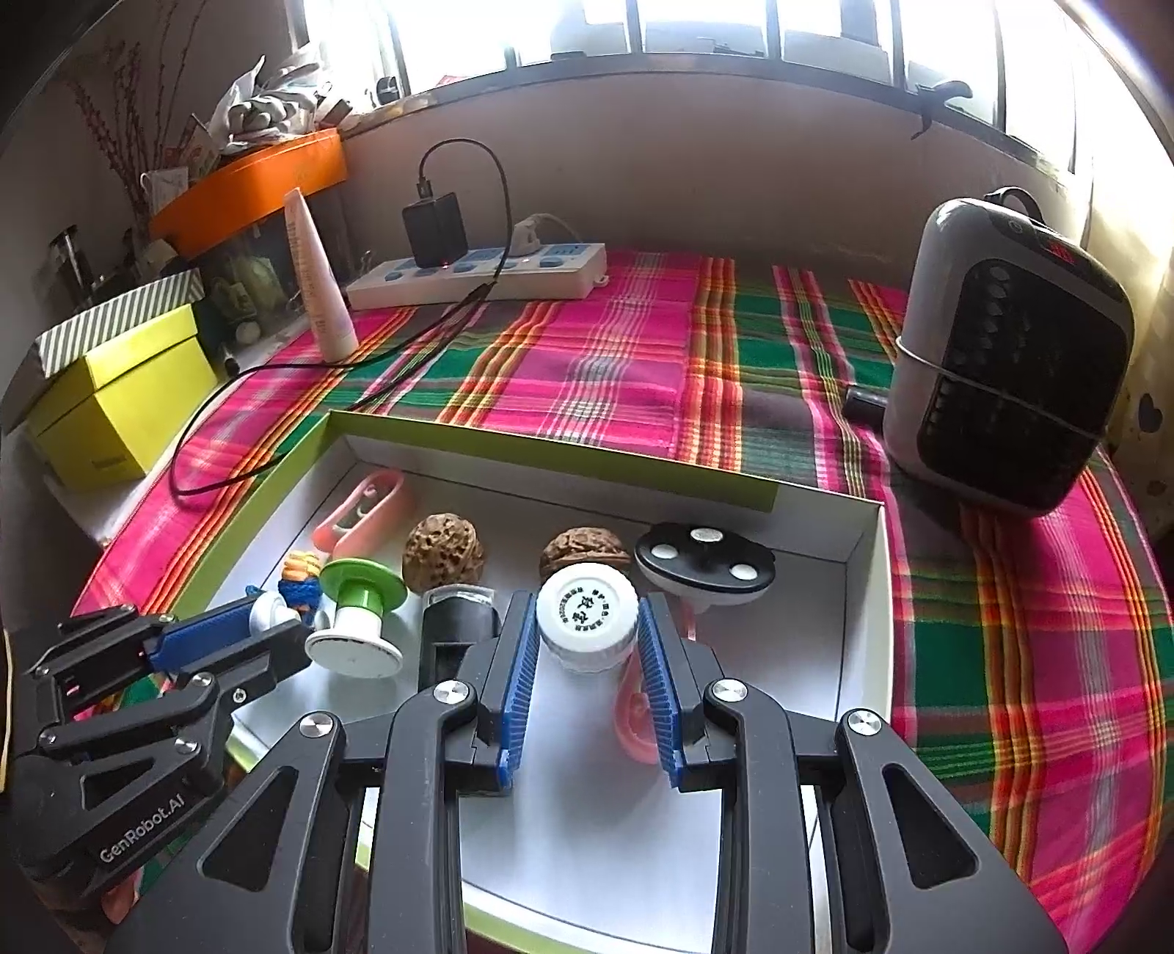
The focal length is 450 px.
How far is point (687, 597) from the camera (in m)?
0.132
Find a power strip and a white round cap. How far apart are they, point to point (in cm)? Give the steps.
Power strip: at (569, 269), depth ≈ 31.6 cm
White round cap: at (588, 604), depth ≈ 11.4 cm
Difference in the image plane ≈ 19.9 cm
Depth difference = 31.6 - 11.4 = 20.2 cm
Straight-line distance = sqrt(difference in the image plane^2 + depth difference^2) = sqrt(19.9^2 + 20.2^2) = 28.4 cm
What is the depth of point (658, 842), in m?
0.098
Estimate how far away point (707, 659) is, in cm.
9.0
